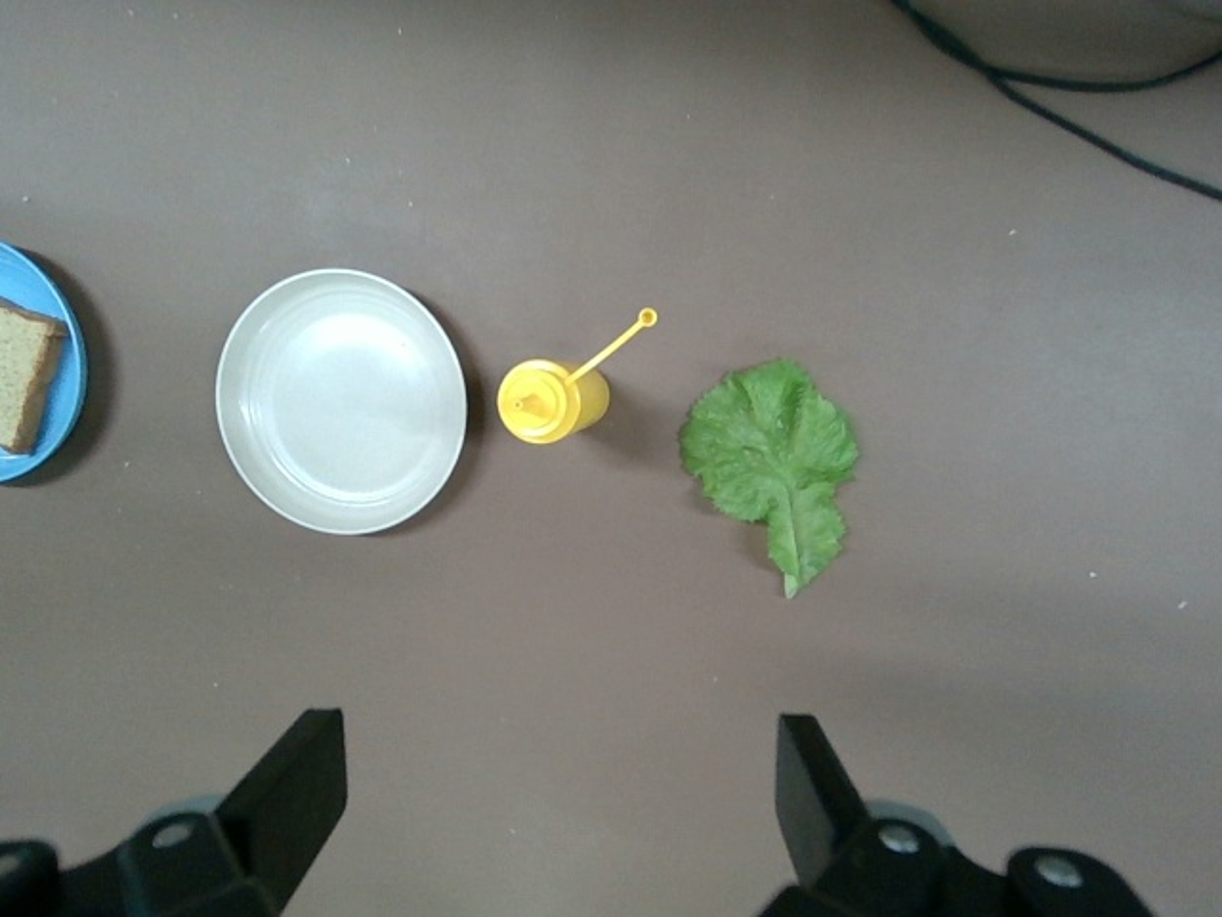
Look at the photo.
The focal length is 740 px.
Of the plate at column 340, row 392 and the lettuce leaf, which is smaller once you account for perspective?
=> The lettuce leaf
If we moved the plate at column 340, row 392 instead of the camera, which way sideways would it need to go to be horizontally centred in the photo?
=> Right
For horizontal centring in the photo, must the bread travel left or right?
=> Right
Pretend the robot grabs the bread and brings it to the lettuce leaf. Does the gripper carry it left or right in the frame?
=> Right
